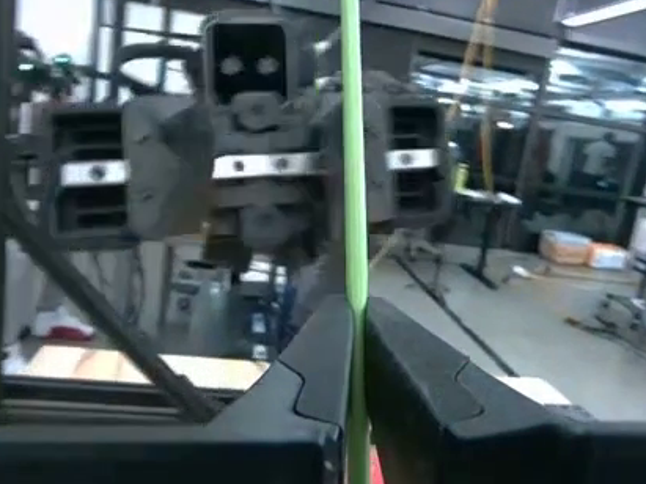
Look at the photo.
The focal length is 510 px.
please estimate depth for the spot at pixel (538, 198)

4.899 m

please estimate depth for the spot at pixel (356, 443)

0.090 m

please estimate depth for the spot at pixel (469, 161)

4.740 m

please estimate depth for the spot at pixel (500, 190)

4.835 m

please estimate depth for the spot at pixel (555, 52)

4.597 m

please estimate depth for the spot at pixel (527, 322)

3.655 m

